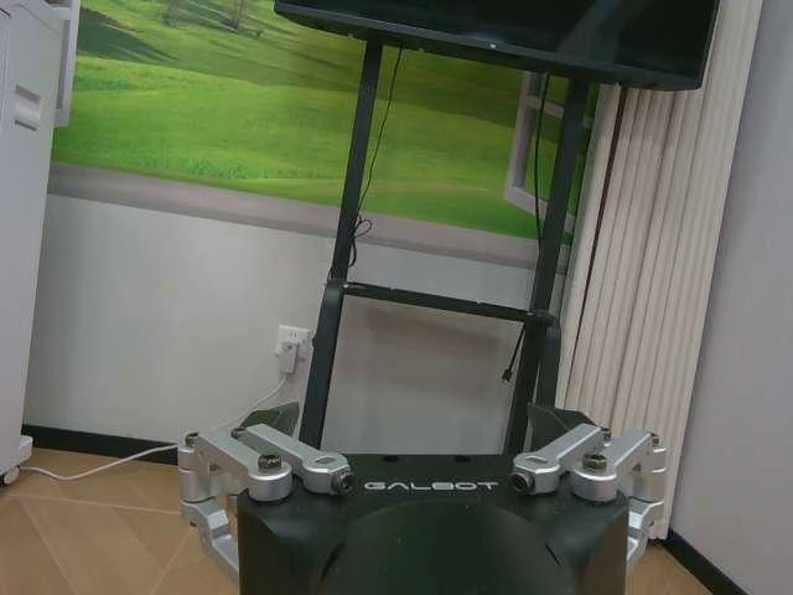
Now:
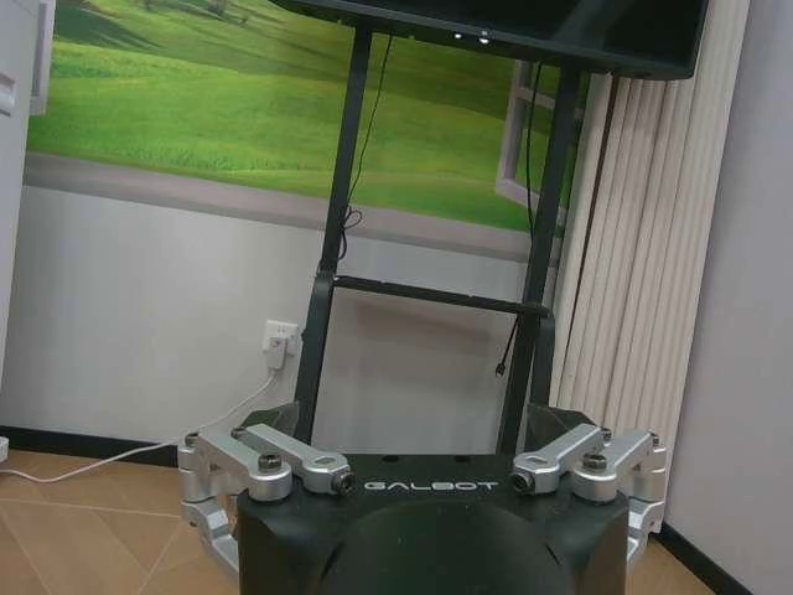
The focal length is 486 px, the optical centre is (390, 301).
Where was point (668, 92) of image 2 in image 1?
[677, 102]
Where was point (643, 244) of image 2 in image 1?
[651, 253]
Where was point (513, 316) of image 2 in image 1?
[520, 324]
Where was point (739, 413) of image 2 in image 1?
[745, 422]
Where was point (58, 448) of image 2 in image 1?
[79, 446]
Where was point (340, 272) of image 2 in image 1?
[350, 278]
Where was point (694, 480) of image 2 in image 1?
[701, 487]
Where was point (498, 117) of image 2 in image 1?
[507, 125]
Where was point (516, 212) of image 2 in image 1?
[524, 219]
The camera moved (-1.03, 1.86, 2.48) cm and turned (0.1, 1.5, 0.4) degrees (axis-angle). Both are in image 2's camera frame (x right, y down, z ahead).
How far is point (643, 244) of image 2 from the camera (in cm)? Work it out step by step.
In image 1: (651, 253)
Lens distortion: small
Without the rotation = (651, 253) rotated by (-0.1, -1.5, -0.4) degrees = (634, 253)
Shift in x = 634 - 643 = -9 px, too small to triangulate
Estimated depth ≈ 122.1 cm
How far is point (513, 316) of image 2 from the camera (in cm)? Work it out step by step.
In image 1: (520, 324)
Lens distortion: small
Without the rotation = (520, 324) rotated by (-0.1, -1.5, -0.4) degrees = (507, 324)
Shift in y = 324 - 316 = 8 px, too small to triangulate
Estimated depth ≈ 135.8 cm
